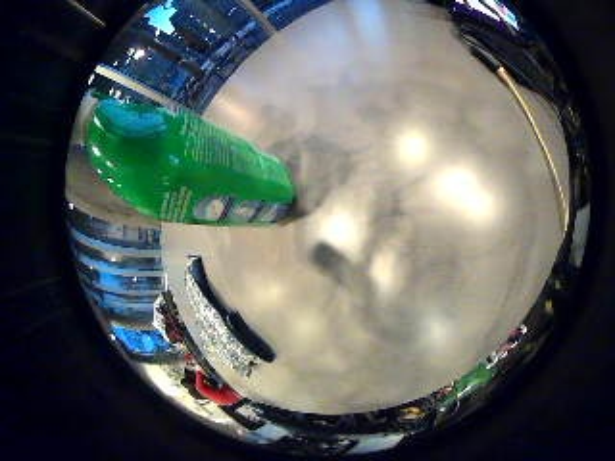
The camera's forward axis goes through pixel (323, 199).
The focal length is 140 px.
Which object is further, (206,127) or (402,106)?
(402,106)

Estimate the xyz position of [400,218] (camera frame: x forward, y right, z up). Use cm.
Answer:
(11.9, 6.6, -2.2)

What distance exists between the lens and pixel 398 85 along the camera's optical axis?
0.143m

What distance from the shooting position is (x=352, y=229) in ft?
0.439

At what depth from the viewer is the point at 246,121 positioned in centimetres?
24.1

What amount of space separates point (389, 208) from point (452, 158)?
82mm

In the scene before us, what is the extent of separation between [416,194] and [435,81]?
157 millimetres

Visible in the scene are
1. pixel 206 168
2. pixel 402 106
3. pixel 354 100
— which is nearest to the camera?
pixel 206 168

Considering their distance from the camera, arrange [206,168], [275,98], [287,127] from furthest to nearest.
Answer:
[275,98], [287,127], [206,168]

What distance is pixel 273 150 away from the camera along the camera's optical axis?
19.4cm

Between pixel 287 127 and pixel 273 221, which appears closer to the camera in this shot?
pixel 273 221

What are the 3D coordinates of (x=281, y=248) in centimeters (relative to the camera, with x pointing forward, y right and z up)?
(15.9, -5.4, -6.6)

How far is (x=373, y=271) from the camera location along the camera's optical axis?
0.118 m

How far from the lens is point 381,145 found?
0.455 feet

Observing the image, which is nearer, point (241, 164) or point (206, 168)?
point (206, 168)

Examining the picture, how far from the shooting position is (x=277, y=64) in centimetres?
25.8

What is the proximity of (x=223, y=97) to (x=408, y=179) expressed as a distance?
551 millimetres

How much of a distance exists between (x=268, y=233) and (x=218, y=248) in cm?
13.8

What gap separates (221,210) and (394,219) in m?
0.138

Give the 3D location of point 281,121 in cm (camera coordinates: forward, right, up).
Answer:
(20.1, -7.0, 10.8)

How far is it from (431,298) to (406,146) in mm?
147

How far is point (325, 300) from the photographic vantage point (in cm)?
12.8

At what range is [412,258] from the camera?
108 millimetres
